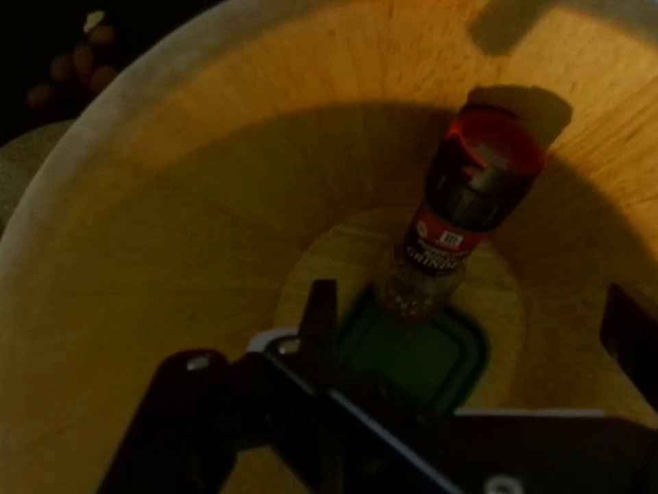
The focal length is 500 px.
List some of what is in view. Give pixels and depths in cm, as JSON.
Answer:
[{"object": "wide tan-brown wooden bowl", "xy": [140, 296], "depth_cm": 20.3}]

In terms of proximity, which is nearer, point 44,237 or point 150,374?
point 44,237

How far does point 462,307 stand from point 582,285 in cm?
7.1

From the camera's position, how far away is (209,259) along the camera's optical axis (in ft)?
0.765

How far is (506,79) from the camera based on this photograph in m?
0.193

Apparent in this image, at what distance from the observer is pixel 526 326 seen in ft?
1.008

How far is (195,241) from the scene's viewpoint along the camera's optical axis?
0.714 ft

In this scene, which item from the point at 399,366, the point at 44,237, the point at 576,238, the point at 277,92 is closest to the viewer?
the point at 44,237

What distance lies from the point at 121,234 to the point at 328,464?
0.118 m

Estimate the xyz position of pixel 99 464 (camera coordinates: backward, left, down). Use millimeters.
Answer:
(-195, 85, 81)

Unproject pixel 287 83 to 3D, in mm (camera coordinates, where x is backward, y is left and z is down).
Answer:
(-179, 14, -58)

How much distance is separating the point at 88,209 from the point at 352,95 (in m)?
0.103

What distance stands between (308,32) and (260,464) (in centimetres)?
21.5

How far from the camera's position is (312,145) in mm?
222

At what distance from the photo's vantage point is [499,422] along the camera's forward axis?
0.092 meters

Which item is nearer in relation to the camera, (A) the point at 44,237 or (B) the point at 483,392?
(A) the point at 44,237

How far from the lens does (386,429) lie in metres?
0.082

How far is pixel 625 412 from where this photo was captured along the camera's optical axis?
0.251 m
